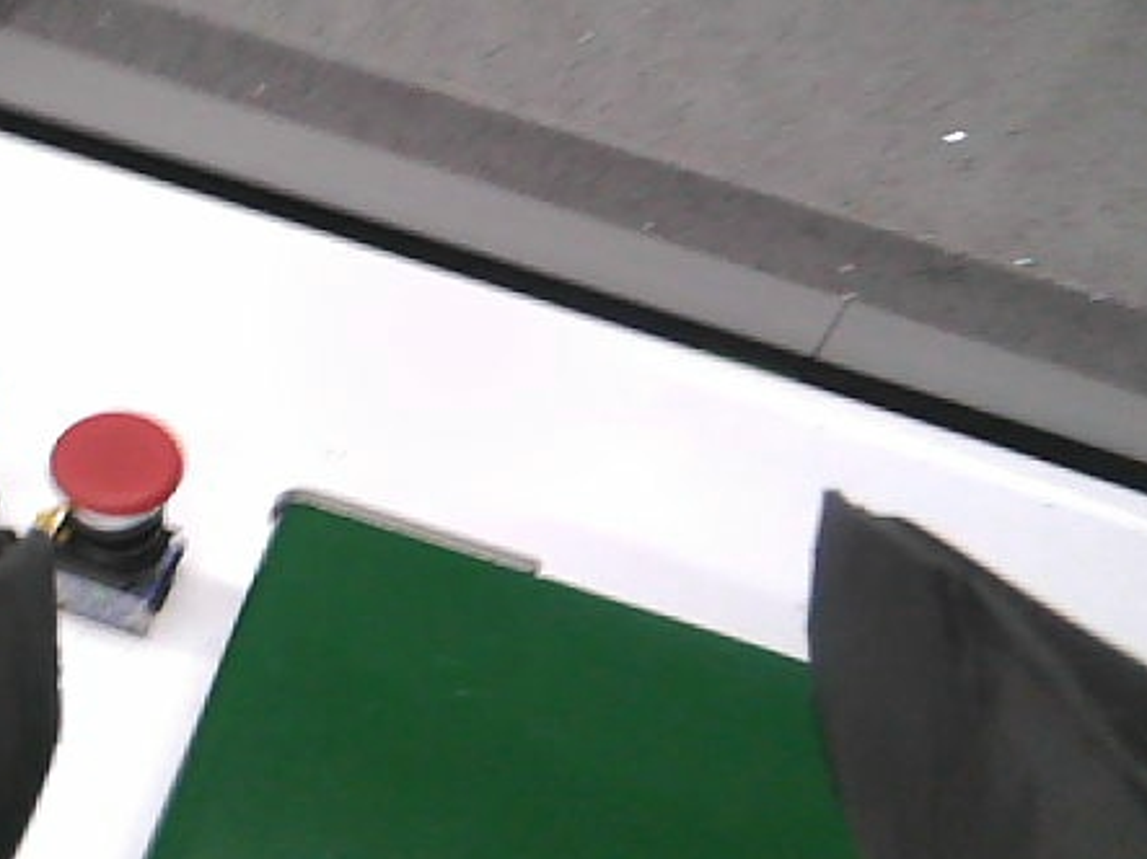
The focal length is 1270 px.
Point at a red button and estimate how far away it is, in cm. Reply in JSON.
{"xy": [115, 464], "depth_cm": 37.0}
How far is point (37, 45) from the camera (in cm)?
53.6
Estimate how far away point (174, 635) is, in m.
0.415
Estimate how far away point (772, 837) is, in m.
0.335
